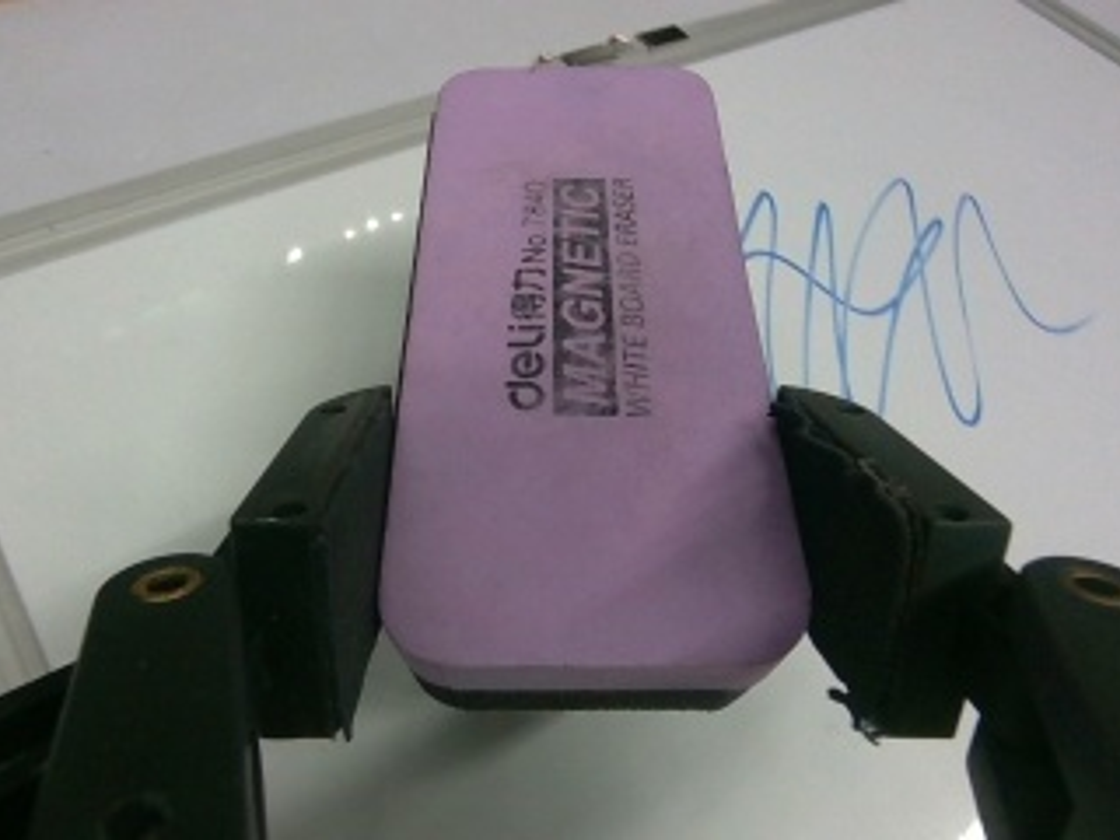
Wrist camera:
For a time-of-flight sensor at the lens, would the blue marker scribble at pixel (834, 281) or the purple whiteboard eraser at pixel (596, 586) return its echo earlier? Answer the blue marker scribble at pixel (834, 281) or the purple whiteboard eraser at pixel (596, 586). the purple whiteboard eraser
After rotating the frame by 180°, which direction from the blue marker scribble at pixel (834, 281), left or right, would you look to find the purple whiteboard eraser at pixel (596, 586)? right
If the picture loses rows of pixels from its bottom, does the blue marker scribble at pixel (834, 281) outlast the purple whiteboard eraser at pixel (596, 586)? yes
